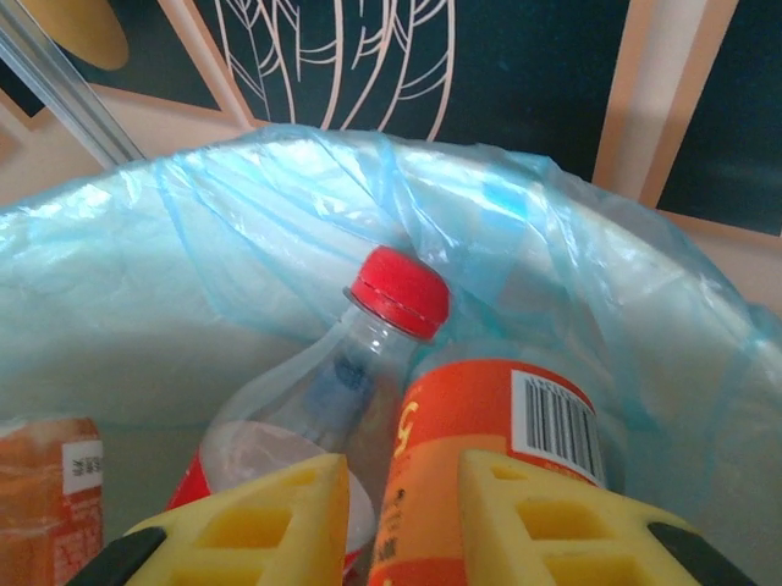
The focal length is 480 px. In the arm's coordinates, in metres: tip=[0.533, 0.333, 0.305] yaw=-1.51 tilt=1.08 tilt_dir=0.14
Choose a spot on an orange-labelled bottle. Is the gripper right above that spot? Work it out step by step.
Orange-labelled bottle: at (489, 427)
Spot straight below the gripper: (418, 502)
Offset right in the image ~ 0.018 m
Offset up in the image ~ 0.018 m
Image right, in the arm's axes = (cos(yaw), sin(yaw)) = (cos(-1.51), sin(-1.51)) = (0.061, -0.998)
Image up, in the arm's axes = (-sin(yaw), cos(yaw)) = (0.998, 0.061)
Move = offset right * image right + offset up * image up = 0.018 * (0.061, -0.998) + 0.018 * (0.998, 0.061) = (0.019, -0.017) m
New position = tip + move = (0.533, 0.333) + (0.019, -0.017) = (0.552, 0.316) m
Length of the move = sqrt(0.019**2 + (-0.017)**2) = 0.025 m
Lined up (within 0.02 m)? 0.025 >= 0.02, so no
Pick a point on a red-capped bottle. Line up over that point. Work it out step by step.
Red-capped bottle: at (397, 293)
Spot straight below the gripper: (418, 502)
Offset right in the image ~ -0.003 m
Offset up in the image ~ 0.061 m
Image right, in the arm's axes = (cos(yaw), sin(yaw)) = (cos(-1.51), sin(-1.51)) = (0.061, -0.998)
Image up, in the arm's axes = (-sin(yaw), cos(yaw)) = (0.998, 0.061)
Move = offset right * image right + offset up * image up = -0.003 * (0.061, -0.998) + 0.061 * (0.998, 0.061) = (0.061, 0.007) m
New position = tip + move = (0.533, 0.333) + (0.061, 0.007) = (0.594, 0.340) m
Length of the move = sqrt(0.061**2 + 0.007**2) = 0.061 m
Lined up to begin with (within 0.02 m)? 0.061 >= 0.02, so no
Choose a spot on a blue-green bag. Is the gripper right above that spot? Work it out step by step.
Blue-green bag: at (183, 281)
Spot straight below the gripper: (418, 502)
Offset right in the image ~ -0.086 m
Offset up in the image ~ 0.084 m
Image right, in the arm's axes = (cos(yaw), sin(yaw)) = (cos(-1.51), sin(-1.51)) = (0.061, -0.998)
Image up, in the arm's axes = (-sin(yaw), cos(yaw)) = (0.998, 0.061)
Move = offset right * image right + offset up * image up = -0.086 * (0.061, -0.998) + 0.084 * (0.998, 0.061) = (0.079, 0.091) m
New position = tip + move = (0.533, 0.333) + (0.079, 0.091) = (0.612, 0.424) m
Length of the move = sqrt(0.079**2 + 0.091**2) = 0.121 m
Lined up (within 0.02 m)? 0.121 >= 0.02, so no
